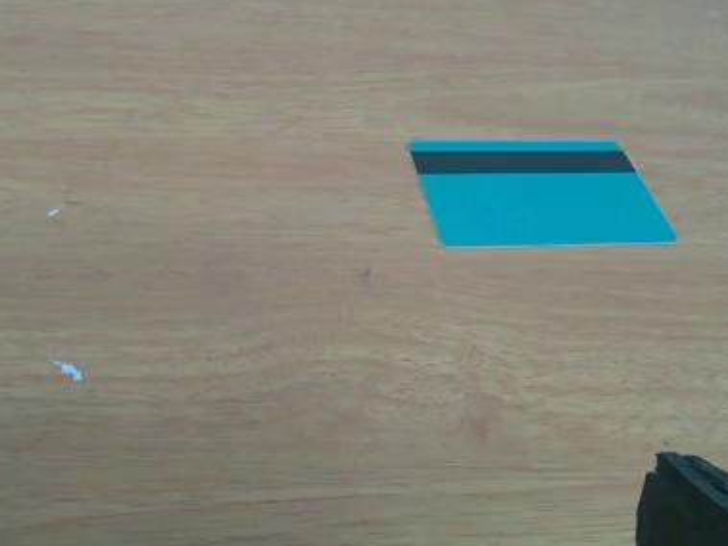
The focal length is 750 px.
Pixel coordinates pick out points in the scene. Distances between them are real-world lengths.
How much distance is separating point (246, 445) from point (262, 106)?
5.59 inches

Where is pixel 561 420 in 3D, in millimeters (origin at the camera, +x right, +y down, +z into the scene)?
(53, 40, 214)

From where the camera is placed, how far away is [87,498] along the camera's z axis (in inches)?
6.89

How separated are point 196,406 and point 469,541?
75 mm

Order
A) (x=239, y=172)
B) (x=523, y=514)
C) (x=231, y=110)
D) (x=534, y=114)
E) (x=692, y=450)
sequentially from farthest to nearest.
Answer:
1. (x=534, y=114)
2. (x=231, y=110)
3. (x=239, y=172)
4. (x=692, y=450)
5. (x=523, y=514)

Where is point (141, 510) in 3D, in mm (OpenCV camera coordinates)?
(-53, 56, 176)

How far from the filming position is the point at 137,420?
191 mm

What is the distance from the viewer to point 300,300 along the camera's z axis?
0.739 ft

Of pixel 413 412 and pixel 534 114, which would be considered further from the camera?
pixel 534 114

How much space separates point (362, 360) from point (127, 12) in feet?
0.649

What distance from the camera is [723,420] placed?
223 millimetres

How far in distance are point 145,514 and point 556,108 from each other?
0.227 metres

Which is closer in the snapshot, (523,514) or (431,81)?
(523,514)

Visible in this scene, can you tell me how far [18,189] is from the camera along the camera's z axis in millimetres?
235

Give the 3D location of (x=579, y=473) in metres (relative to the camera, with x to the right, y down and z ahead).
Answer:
(0.055, 0.052, 0.204)

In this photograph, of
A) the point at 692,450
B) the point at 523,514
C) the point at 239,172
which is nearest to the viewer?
the point at 523,514

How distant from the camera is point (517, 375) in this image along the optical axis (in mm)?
221

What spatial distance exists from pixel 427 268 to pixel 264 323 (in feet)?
0.189

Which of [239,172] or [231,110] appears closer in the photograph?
[239,172]

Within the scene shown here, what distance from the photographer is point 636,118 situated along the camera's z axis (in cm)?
31.8

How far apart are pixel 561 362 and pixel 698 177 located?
11.6 cm

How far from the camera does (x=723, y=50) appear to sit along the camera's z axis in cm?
36.7

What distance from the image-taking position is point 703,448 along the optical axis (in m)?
0.216
